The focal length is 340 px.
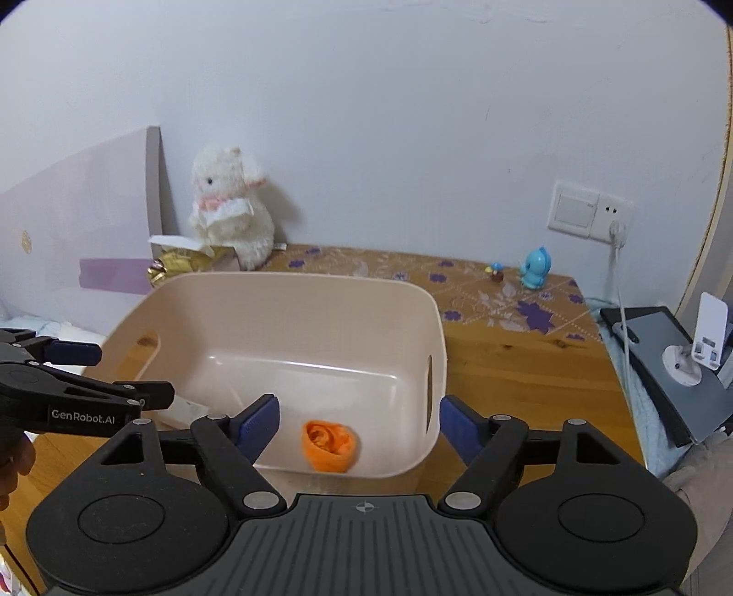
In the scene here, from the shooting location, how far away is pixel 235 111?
0.518m

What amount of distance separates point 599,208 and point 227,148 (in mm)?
658

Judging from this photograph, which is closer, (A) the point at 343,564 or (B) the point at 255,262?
(A) the point at 343,564

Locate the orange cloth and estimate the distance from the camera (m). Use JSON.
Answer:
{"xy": [330, 444], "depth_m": 0.293}

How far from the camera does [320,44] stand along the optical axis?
16.70 inches

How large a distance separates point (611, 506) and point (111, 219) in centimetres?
90.5

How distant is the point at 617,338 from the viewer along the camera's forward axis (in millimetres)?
488

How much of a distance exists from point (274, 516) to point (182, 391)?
1.206 ft

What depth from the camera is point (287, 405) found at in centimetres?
35.1

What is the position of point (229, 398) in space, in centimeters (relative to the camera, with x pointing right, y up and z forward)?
(-15.0, -8.5, 35.8)

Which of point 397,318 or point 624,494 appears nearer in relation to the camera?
point 624,494

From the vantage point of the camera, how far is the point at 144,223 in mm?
604

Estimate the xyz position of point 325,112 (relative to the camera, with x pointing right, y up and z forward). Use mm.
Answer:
(-66, 356, 501)

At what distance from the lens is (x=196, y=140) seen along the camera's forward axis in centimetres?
56.4

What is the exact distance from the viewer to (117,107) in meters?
0.524

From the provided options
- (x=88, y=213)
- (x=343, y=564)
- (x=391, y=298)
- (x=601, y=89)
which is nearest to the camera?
(x=343, y=564)

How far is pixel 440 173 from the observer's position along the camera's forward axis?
528 millimetres

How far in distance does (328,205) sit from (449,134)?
9.99 inches
